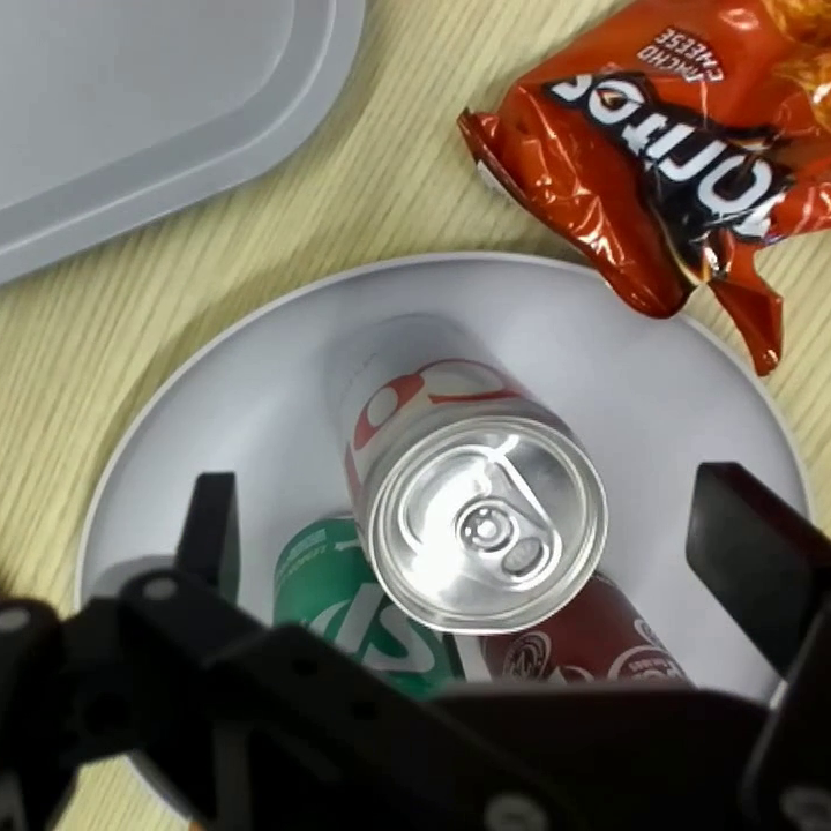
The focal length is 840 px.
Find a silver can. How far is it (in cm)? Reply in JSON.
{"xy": [470, 474], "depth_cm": 18.5}
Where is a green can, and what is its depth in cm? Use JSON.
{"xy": [331, 598], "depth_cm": 24.5}
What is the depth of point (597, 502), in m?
0.189
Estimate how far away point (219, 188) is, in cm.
24.9
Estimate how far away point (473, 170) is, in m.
0.267
